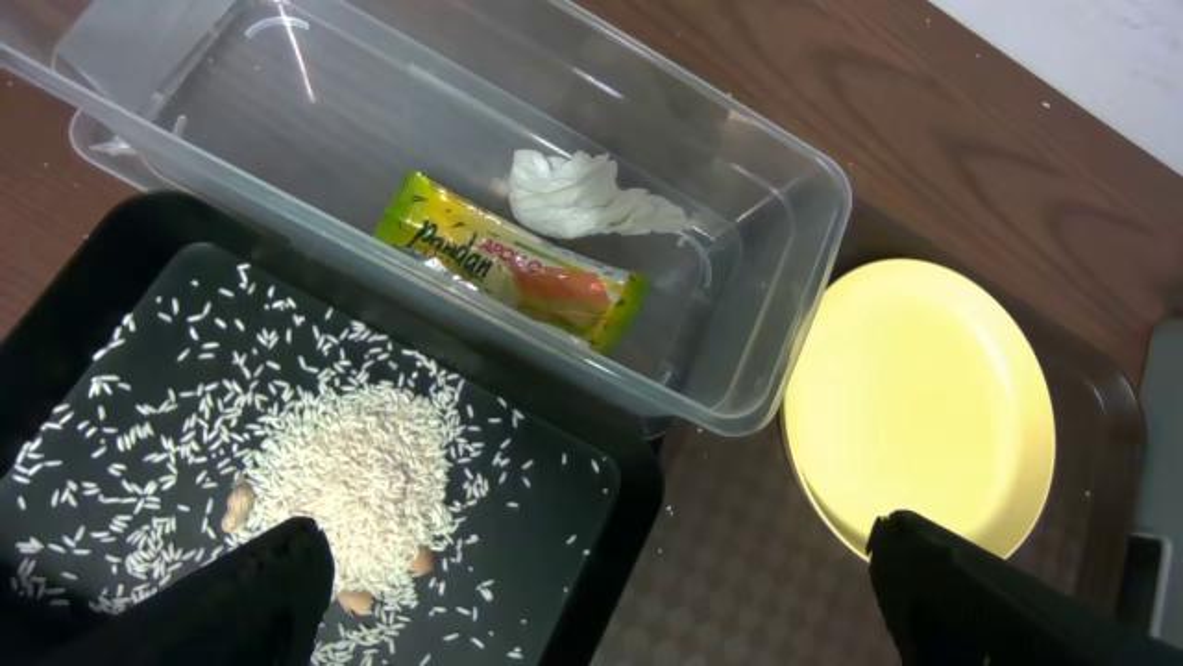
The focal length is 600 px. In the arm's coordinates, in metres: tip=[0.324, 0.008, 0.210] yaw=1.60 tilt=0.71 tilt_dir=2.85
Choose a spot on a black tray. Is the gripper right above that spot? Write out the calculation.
Black tray: at (167, 248)
Where the gripper would land: (481, 488)
Offset right in the image: about -0.153 m
Offset up in the image: about 0.111 m
Image right, in the arm's axes = (cos(yaw), sin(yaw)) = (cos(1.60), sin(1.60)) = (-0.029, 1.000)
Image up, in the arm's axes = (-sin(yaw), cos(yaw)) = (-1.000, -0.029)
Move = offset right * image right + offset up * image up = -0.153 * (-0.029, 1.000) + 0.111 * (-1.000, -0.029) = (-0.107, -0.156) m
Target = tip + move = (0.324, 0.008) + (-0.107, -0.156) = (0.217, -0.148) m
Length of the move = sqrt((-0.107)^2 + (-0.156)^2) = 0.189 m
Lined up (within 0.02 m)? 0.189 >= 0.02, so no
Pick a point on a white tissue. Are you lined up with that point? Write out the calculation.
White tissue: at (568, 202)
Where the gripper would land: (481, 488)
Offset right in the image: about 0.034 m
Offset up in the image: about 0.141 m
Image right, in the arm's axes = (cos(yaw), sin(yaw)) = (cos(1.60), sin(1.60)) = (-0.029, 1.000)
Image up, in the arm's axes = (-sin(yaw), cos(yaw)) = (-1.000, -0.029)
Move = offset right * image right + offset up * image up = 0.034 * (-0.029, 1.000) + 0.141 * (-1.000, -0.029) = (-0.142, 0.030) m
Target = tip + move = (0.324, 0.008) + (-0.142, 0.030) = (0.182, 0.038) m
Length of the move = sqrt((-0.142)^2 + 0.030^2) = 0.145 m
Lined up (within 0.02 m)? 0.145 >= 0.02, so no
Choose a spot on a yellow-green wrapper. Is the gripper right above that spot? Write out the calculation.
Yellow-green wrapper: at (581, 295)
Where the gripper would land: (481, 488)
Offset right in the image: about 0.045 m
Offset up in the image: about 0.098 m
Image right, in the arm's axes = (cos(yaw), sin(yaw)) = (cos(1.60), sin(1.60)) = (-0.029, 1.000)
Image up, in the arm's axes = (-sin(yaw), cos(yaw)) = (-1.000, -0.029)
Move = offset right * image right + offset up * image up = 0.045 * (-0.029, 1.000) + 0.098 * (-1.000, -0.029) = (-0.099, 0.042) m
Target = tip + move = (0.324, 0.008) + (-0.099, 0.042) = (0.225, 0.050) m
Length of the move = sqrt((-0.099)^2 + 0.042^2) = 0.108 m
Lined up (within 0.02 m)? 0.108 >= 0.02, so no
